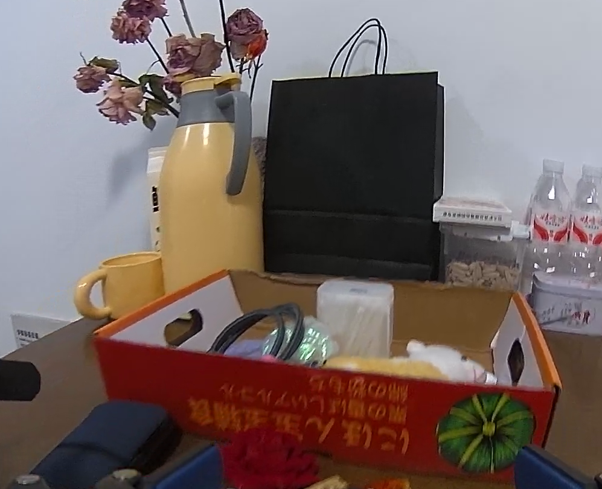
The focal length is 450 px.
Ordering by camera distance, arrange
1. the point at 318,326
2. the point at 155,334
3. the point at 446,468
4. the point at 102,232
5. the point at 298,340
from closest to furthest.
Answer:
the point at 446,468 < the point at 298,340 < the point at 318,326 < the point at 155,334 < the point at 102,232

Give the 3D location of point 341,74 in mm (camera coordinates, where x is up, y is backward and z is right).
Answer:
(285, -710, 57)

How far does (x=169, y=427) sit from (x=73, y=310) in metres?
0.920

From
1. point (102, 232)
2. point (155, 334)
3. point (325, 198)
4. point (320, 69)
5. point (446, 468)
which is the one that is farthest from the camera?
point (102, 232)

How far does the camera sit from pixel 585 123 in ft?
1.870

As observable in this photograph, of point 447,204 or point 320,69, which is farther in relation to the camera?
point 320,69

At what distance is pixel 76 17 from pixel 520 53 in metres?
1.006

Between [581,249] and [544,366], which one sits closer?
[544,366]

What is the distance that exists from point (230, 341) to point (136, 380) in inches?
3.75

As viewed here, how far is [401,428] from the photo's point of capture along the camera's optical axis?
0.243m

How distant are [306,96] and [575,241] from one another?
437 mm

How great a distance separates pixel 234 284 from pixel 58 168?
767mm

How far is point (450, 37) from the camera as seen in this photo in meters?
0.634

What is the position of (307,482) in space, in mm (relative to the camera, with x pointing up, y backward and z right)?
(-131, -225, 0)

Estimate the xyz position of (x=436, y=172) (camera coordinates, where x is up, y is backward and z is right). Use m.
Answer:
(0.098, -0.563, 0.171)

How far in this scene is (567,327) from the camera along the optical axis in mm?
494

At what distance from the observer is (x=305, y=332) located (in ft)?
1.131

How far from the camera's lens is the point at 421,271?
1.919ft

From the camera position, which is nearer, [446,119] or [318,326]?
[318,326]

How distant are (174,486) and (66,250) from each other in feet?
3.588

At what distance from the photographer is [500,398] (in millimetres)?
219

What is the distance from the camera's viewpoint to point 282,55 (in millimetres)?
746

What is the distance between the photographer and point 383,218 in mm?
600
